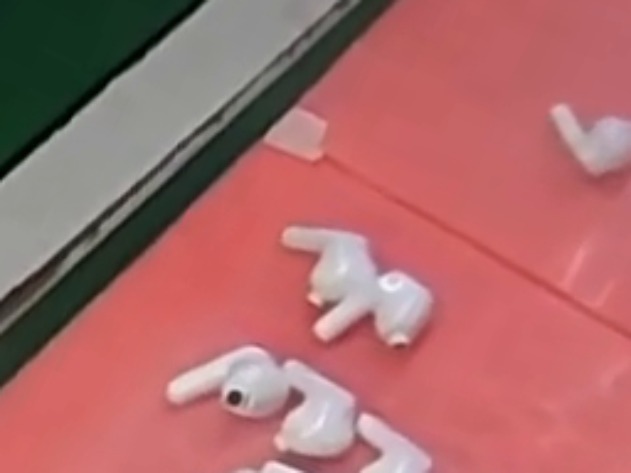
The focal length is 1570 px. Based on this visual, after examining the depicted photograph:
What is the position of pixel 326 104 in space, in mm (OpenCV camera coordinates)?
(3, -40, 472)

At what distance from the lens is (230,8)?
0.507 meters

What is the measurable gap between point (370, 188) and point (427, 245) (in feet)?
0.087

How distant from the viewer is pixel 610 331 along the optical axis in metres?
0.418

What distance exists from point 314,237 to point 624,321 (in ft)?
0.290

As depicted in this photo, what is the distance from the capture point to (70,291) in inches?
17.82

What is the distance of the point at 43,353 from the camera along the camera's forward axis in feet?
1.402

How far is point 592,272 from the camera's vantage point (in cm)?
43.1

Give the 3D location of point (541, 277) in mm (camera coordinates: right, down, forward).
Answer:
(63, 11, 433)

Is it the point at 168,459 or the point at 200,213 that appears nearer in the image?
the point at 168,459

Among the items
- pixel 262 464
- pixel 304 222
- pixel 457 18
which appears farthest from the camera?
pixel 457 18

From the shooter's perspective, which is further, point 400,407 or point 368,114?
point 368,114

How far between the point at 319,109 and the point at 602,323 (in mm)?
111

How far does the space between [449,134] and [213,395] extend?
111 millimetres

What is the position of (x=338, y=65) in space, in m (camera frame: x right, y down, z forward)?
(0.007, -0.053, 0.482)

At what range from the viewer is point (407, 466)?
1.269 feet

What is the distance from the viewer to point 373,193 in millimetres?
451

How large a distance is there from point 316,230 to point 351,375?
4.5 cm

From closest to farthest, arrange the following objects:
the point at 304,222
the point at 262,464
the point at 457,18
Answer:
the point at 262,464 → the point at 304,222 → the point at 457,18

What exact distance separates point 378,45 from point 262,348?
120 mm

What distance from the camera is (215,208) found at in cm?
45.2

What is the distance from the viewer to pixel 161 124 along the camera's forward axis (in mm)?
484

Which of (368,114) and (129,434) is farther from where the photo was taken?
(368,114)
